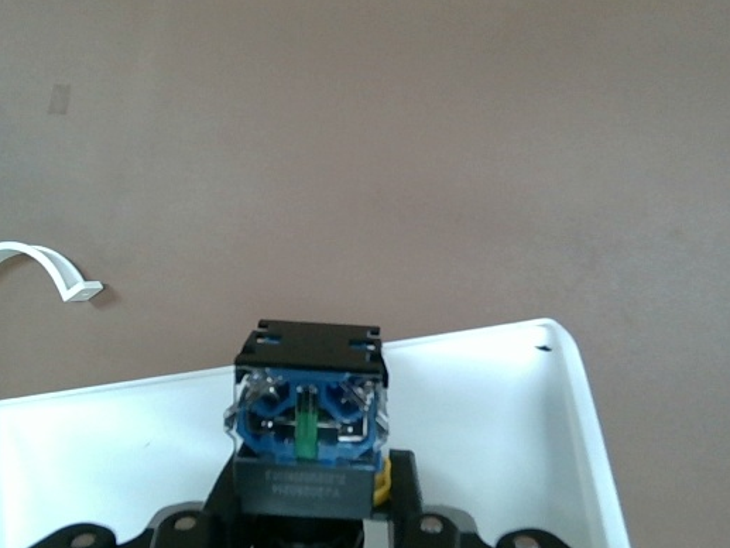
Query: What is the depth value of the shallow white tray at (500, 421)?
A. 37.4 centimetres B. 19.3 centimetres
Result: B
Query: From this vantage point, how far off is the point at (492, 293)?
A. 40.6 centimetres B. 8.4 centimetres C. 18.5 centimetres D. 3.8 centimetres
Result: A
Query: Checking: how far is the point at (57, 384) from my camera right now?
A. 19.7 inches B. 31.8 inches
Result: A
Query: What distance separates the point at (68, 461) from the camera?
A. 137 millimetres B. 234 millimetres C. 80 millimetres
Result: B
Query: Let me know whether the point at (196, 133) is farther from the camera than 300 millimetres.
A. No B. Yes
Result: B
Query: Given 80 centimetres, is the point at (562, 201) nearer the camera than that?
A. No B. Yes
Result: B
